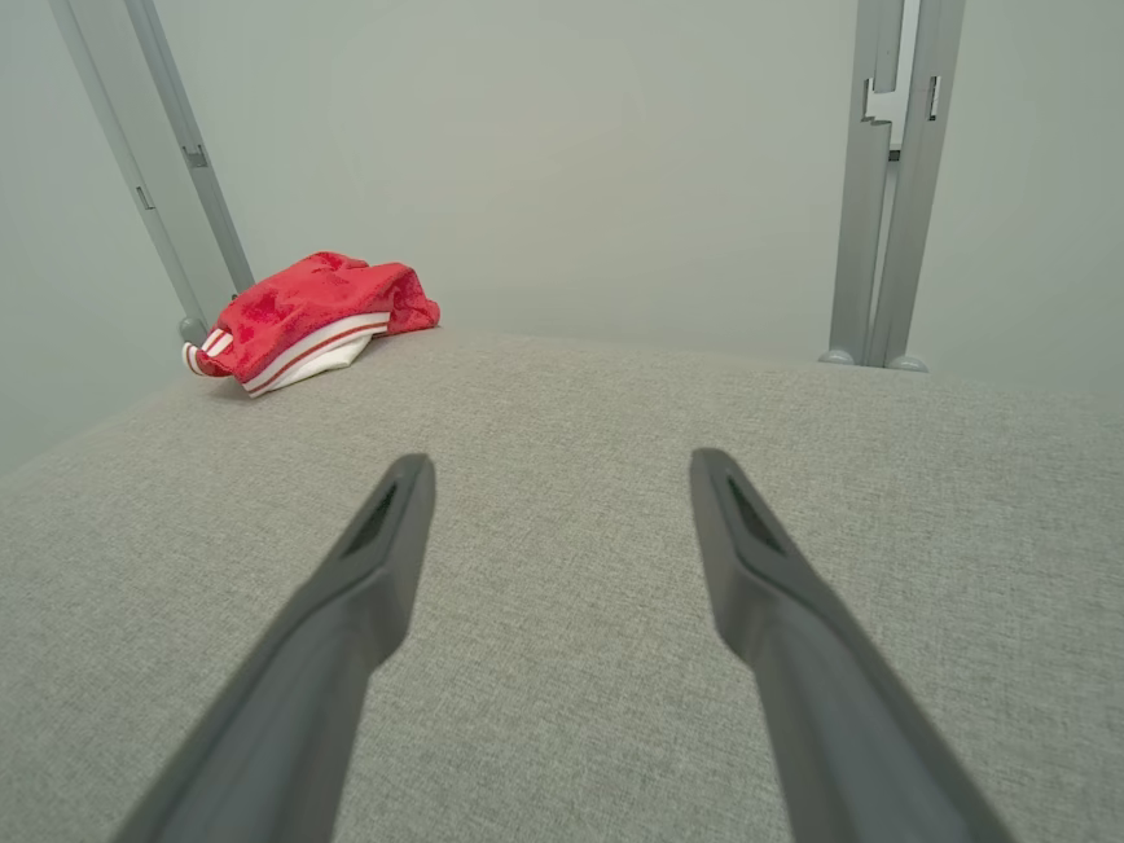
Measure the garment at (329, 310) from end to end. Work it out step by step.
Actual size ≈ 20.5 cm
Opposite edges: (196, 372), (413, 271)
Size in pixels = √((413 - 196)² + (372 - 271)²) = 239 px
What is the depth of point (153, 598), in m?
0.30
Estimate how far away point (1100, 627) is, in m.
0.21
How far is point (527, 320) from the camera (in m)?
0.87
